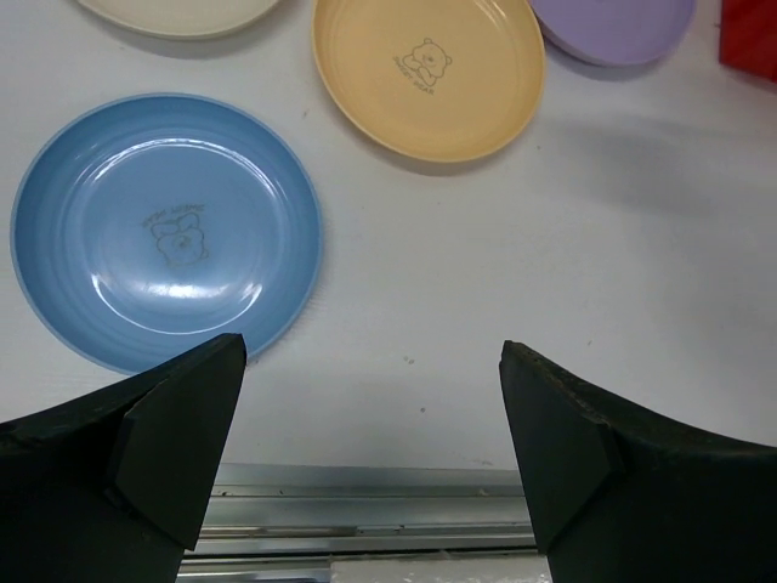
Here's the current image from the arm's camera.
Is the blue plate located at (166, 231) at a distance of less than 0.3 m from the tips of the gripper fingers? Yes
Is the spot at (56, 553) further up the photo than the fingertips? No
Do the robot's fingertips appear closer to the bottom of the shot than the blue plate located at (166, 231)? Yes
